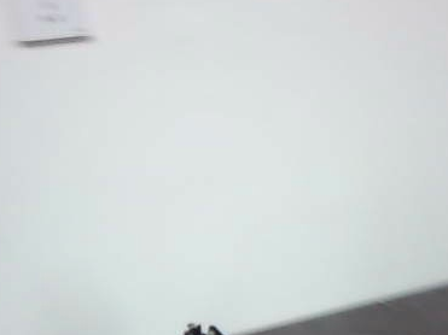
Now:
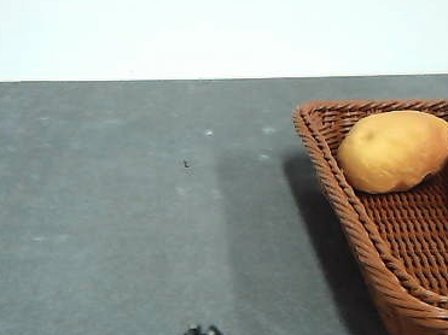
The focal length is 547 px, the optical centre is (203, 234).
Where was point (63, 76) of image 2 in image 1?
out of view
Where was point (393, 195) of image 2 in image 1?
out of view
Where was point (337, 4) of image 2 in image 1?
[202, 290]
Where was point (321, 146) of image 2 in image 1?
out of view
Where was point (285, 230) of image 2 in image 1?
out of view
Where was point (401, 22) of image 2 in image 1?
[257, 291]
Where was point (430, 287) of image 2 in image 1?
out of view
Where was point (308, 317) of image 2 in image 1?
out of view
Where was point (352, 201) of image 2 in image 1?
out of view
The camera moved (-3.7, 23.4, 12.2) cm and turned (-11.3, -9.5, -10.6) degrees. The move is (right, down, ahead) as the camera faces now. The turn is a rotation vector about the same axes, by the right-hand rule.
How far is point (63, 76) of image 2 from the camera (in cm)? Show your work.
Same point in image 1: out of view, so can't triangulate
Depth by eye ≈ 74.0 cm
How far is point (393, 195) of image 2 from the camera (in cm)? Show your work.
Same point in image 1: out of view, so can't triangulate
Depth by eye ≈ 43.5 cm
